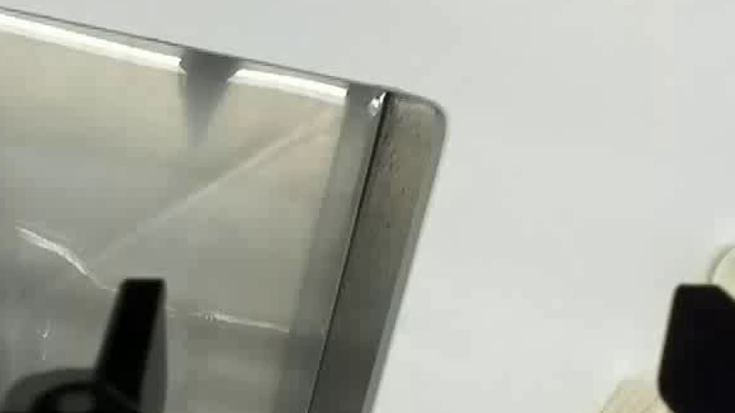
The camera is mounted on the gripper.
<question>Pick the nearer of pixel 147,18 and pixel 581,335. Reply in plain English.</question>
<answer>Pixel 147,18 is closer to the camera.</answer>
<question>If I'm looking through this camera, how far away is pixel 307,101 (m)? Reply in plain English.</question>
<answer>About 0.598 m.</answer>
<question>Pixel 575,265 — depth (m)? Reply in plain English.</question>
<answer>0.477 m.</answer>
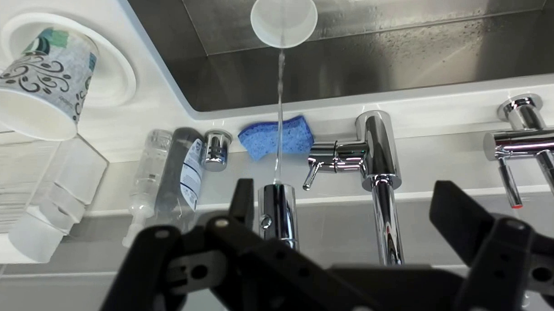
<question>Pick the nearer of pixel 1,97 and pixel 179,178. Reply in plain English.</question>
<answer>Pixel 1,97 is closer to the camera.</answer>
<question>If I'm looking through this camera, how far away is pixel 265,148 (m)? Reply in plain English.</question>
<answer>About 0.532 m.</answer>
<question>Pixel 131,167 — depth (m)? Reply in plain English.</question>
<answer>0.609 m.</answer>
